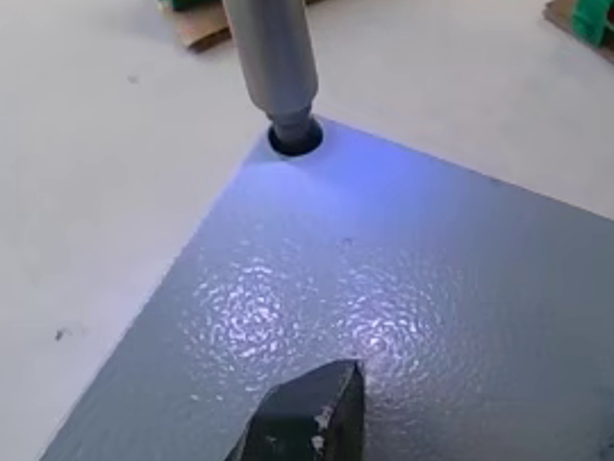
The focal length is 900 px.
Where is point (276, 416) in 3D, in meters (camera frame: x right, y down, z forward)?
(-0.003, 0.017, 0.080)

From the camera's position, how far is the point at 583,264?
0.355ft

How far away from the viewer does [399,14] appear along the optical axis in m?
0.22

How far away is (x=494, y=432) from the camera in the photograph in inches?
3.83

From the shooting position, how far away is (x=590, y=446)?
0.10 meters

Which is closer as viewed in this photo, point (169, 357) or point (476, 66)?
point (169, 357)

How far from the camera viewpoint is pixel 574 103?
0.652ft

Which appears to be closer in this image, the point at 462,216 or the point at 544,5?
the point at 462,216

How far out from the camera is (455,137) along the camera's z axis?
197mm

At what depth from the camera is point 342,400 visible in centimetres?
8.7

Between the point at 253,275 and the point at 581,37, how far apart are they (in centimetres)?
12.3

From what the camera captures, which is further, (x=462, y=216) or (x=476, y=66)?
(x=476, y=66)

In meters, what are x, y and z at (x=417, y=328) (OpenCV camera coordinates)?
(0.014, 0.012, 0.110)

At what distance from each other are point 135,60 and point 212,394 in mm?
128

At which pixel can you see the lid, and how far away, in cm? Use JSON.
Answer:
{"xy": [433, 459], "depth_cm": 9.7}

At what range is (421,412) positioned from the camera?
0.331 feet

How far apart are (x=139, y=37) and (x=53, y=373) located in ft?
0.29
